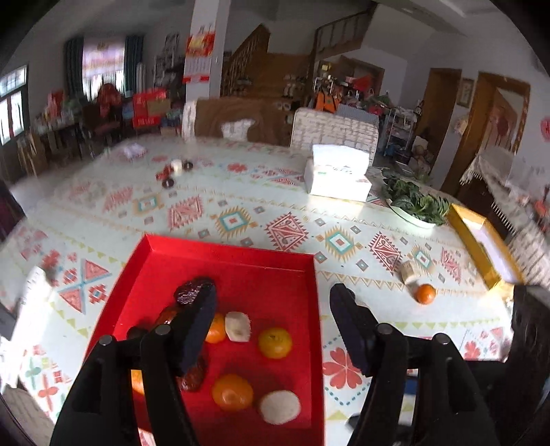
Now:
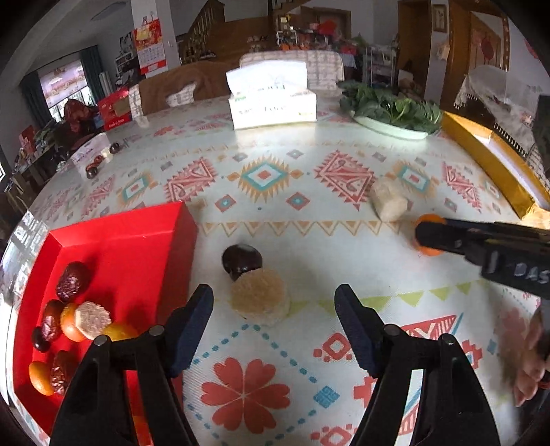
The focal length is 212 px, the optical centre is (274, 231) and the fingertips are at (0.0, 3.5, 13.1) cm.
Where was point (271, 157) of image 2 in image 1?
[341, 228]
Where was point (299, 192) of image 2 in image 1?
[362, 260]
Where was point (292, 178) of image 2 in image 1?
[356, 248]
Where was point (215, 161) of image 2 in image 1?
[302, 220]
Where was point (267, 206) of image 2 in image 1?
[346, 265]
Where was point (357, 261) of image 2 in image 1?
[392, 304]
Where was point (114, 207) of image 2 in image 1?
[215, 233]
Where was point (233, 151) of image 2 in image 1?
[313, 215]
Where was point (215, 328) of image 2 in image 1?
[328, 332]
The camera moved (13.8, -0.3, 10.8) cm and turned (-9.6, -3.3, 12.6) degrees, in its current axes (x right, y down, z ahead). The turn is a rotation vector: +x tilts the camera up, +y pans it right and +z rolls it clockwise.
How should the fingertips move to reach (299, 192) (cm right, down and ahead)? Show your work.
Same point in image 1: (362, 260)
Lens distortion: too large to triangulate
Depth by eye ≈ 20.7 cm
Right of the camera = (x - centre x) × depth / focal length = (299 - 274) × 20.7 / 212 = 2.4 cm
Down from the camera = (y - centre y) × depth / focal length = (192 - 231) × 20.7 / 212 = -3.8 cm
From the fingertips = (right, down, depth) - fingertips = (2.4, -3.8, 20.7) - (0.0, 3.5, 13.1) = (2.4, -7.3, 7.6) cm
Would closing now pinch that exact spot? no
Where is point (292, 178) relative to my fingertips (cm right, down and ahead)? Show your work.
Same point in image 1: (356, 248)
Lens distortion: too large to triangulate
Depth by eye ≈ 22.3 cm
Right of the camera = (x - centre x) × depth / focal length = (292 - 274) × 22.3 / 212 = 1.9 cm
Down from the camera = (y - centre y) × depth / focal length = (178 - 231) × 22.3 / 212 = -5.6 cm
From the fingertips = (right, down, depth) - fingertips = (1.9, -5.6, 22.3) - (0.0, 3.5, 13.1) = (1.9, -9.1, 9.2) cm
Would closing now pinch that exact spot? no
